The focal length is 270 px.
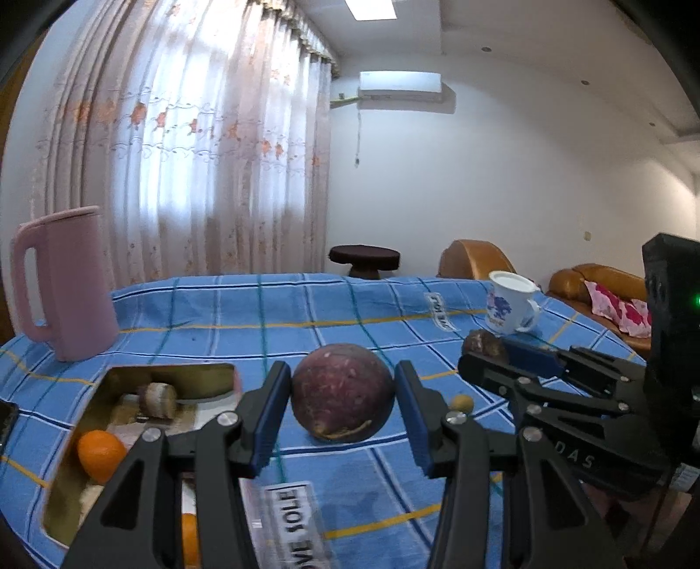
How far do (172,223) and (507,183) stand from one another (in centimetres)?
270.1

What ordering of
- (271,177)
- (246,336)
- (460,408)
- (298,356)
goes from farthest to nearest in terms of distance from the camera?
1. (271,177)
2. (246,336)
3. (298,356)
4. (460,408)

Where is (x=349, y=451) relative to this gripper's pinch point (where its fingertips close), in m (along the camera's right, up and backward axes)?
(0.006, -0.093, -0.069)

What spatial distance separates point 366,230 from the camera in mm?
2582

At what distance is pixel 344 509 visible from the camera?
0.144 m

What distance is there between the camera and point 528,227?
2108mm

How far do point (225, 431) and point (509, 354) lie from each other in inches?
7.04

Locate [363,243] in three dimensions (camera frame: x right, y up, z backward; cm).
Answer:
(20.8, 56.1, -262.2)

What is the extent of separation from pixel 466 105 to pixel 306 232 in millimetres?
2049

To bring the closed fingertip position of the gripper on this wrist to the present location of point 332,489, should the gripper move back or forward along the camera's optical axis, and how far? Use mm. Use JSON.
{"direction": "forward", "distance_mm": 30}

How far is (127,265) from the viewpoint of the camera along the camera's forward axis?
2.615ft

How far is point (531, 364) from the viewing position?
14.6cm

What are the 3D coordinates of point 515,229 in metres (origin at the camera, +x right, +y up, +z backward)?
(1.694, 0.684, -2.157)

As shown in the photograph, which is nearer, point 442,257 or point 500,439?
point 500,439

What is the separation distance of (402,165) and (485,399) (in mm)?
2513

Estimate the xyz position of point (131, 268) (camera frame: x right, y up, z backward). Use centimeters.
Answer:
(-83.5, 12.4, -81.2)

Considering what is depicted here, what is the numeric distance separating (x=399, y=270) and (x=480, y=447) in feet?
8.593

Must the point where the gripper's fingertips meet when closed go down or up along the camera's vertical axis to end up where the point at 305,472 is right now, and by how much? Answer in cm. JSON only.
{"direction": "down", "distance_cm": 9.9}

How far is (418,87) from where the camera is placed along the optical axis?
1.838 meters

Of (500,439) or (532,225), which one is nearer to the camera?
(500,439)

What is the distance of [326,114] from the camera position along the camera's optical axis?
83.12 inches

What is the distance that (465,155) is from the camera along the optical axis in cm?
208.5

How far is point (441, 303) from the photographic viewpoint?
0.482 meters

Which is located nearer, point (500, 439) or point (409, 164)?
point (500, 439)

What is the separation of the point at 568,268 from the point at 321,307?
2.931 meters

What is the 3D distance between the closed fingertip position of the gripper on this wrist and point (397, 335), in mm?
290

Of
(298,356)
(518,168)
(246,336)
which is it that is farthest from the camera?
(518,168)
